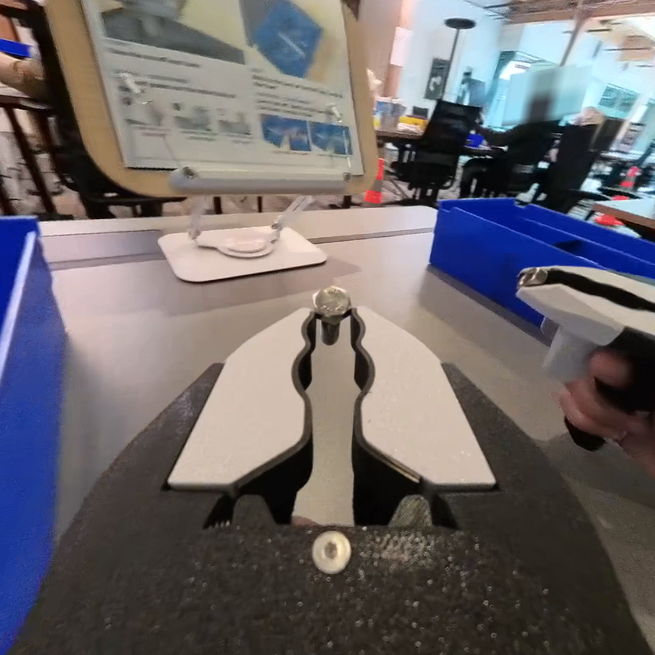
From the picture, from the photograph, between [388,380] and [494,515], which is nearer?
[494,515]

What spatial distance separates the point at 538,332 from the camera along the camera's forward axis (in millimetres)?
404

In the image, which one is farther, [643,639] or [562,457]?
[562,457]

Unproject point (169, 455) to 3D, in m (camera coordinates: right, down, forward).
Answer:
(-0.034, 0.028, 0.068)

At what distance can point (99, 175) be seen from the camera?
149.0cm

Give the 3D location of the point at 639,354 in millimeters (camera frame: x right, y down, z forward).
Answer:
(169, 16, 164)

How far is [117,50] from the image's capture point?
294 mm

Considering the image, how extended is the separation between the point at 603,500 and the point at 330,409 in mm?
212

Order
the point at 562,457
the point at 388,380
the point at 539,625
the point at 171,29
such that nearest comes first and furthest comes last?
the point at 539,625 → the point at 388,380 → the point at 562,457 → the point at 171,29

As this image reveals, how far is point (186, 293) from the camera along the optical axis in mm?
385

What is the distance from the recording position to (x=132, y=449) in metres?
0.069

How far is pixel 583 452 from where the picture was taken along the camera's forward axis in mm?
254

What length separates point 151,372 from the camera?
27.7cm

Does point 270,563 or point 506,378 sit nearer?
point 270,563

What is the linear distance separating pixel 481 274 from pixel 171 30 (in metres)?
0.458

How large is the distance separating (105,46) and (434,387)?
1.319 ft

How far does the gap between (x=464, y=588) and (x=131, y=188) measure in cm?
37.4

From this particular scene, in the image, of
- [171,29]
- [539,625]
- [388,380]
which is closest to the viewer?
[539,625]

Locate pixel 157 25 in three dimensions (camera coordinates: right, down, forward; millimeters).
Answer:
(-159, -282, 307)

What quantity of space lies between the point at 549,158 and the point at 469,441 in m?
4.872

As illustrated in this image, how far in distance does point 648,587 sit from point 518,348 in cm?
23.3

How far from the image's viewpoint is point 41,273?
238 mm

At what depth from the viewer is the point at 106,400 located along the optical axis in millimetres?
247
